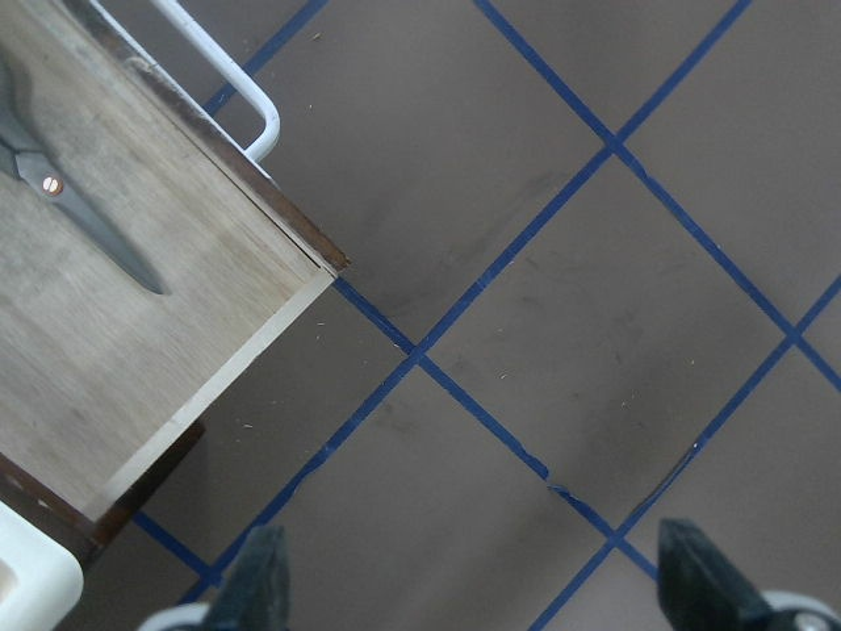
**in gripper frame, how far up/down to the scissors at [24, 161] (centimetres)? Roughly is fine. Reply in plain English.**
For the arm to point straight at the scissors at [24, 161], its up/down shift in gripper coordinates is 12 cm up.

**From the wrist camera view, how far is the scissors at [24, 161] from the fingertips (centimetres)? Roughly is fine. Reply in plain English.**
The distance from the fingertips to the scissors at [24, 161] is 32 cm.

